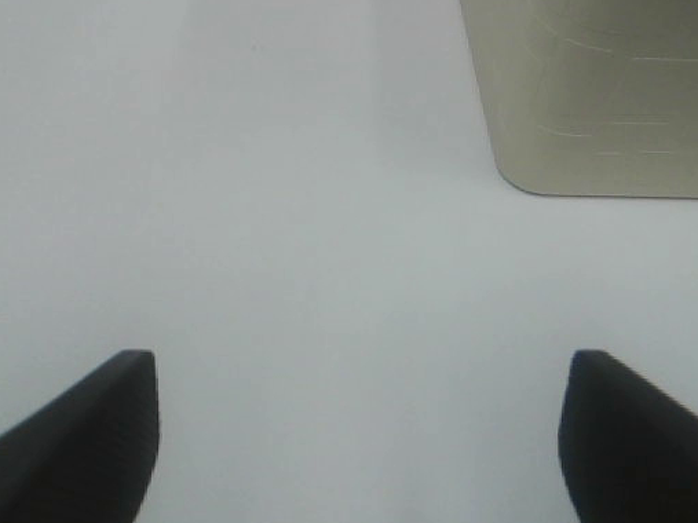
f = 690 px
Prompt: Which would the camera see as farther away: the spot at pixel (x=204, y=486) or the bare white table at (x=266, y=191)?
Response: The bare white table at (x=266, y=191)

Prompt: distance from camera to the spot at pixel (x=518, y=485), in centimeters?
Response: 33.7 cm

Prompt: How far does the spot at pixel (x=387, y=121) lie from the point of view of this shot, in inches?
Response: 19.6 in

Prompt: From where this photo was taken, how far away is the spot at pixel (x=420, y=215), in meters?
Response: 0.443 m

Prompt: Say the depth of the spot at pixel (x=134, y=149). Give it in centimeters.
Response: 46.8 cm

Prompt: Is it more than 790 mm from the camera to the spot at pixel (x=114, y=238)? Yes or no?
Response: No

